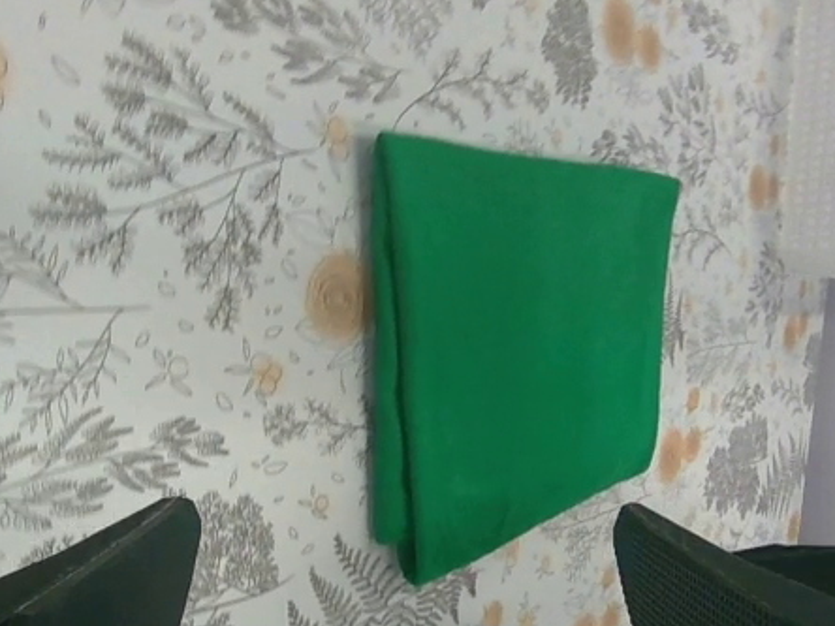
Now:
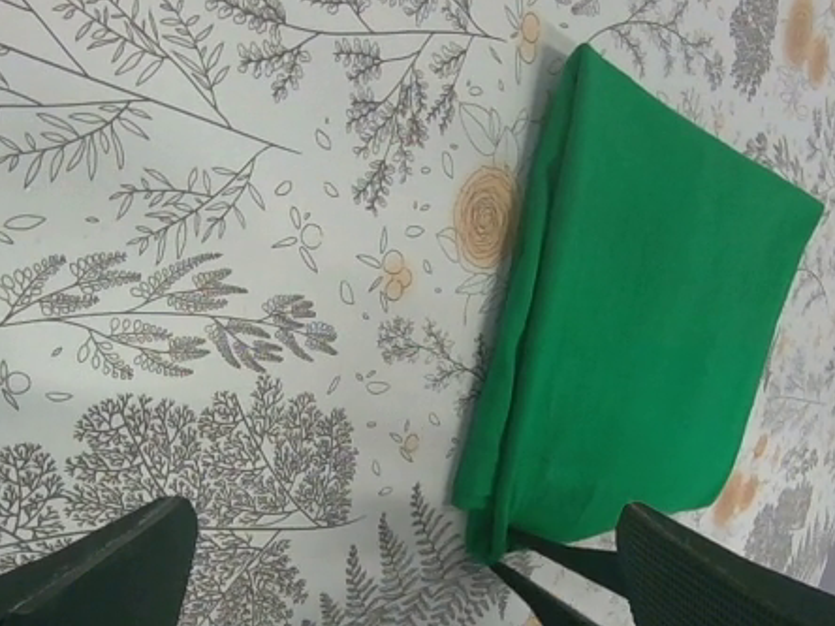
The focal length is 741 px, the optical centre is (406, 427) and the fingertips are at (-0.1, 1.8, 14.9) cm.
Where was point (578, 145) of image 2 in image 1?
[402, 216]
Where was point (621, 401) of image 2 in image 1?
[514, 412]
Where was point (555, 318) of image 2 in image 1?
[422, 366]
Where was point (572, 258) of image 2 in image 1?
[424, 312]
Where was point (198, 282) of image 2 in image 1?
[88, 436]
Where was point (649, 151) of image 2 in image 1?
[477, 197]
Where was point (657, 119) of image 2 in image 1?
[478, 165]
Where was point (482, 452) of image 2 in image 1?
[389, 493]
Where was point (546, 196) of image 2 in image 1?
[387, 265]
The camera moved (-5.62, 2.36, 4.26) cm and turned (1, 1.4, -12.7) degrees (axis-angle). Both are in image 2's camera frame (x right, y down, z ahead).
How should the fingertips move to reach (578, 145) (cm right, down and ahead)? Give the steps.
Same point in image 1: (402, 216)
Lens distortion: small
With the camera's turn undone = (402, 216) rotated by (-1, -1.4, 12.7) degrees = (429, 232)
Disparity in x = 429 − 578 = -149 px
Pixels from centre = 429 − 406 = 23 px
Depth = (focal length × move right − pixels from centre × move ahead) / disparity = (741 × (-5.62) − 23 × 4.26) / (-149) = (-4164.42 − 97.98) / (-149) = -4262.4 / (-149) = 28.6 cm
Right of the camera = (x − centre x) × depth / focal length = (578 − 406) × 28.6 / 741 = 6.6 cm
Down from the camera = (y − centre y) × depth / focal length = (145 − 427) × 28.6 / 741 = -10.9 cm
Offset = (right, down, depth) − fingertips = (6.6, -10.9, 28.6) − (-0.1, 1.8, 14.9) = (6.7, -12.7, 13.7) cm
Between the fingers? no
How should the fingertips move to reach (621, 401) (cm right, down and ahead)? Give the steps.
Same point in image 1: (514, 412)
Lens distortion: small
With the camera's turn undone = (514, 412) rotated by (-1, -1.4, 12.7) degrees = (495, 447)
Disparity in x = 495 − 621 = -126 px
Pixels from centre = 495 − 406 = 89 px
Depth = (focal length × move right − pixels from centre × move ahead) / disparity = (741 × (-5.62) − 89 × 4.26) / (-126) = (-4164.42 − 379.14) / (-126) = -4543.56 / (-126) = 36.1 cm
Right of the camera = (x − centre x) × depth / focal length = (621 − 406) × 36.1 / 741 = 10.5 cm
Down from the camera = (y − centre y) × depth / focal length = (401 − 427) × 36.1 / 741 = -1.3 cm
Offset = (right, down, depth) − fingertips = (10.5, -1.3, 36.1) − (-0.1, 1.8, 14.9) = (10.6, -3.1, 21.2) cm
Between the fingers? no
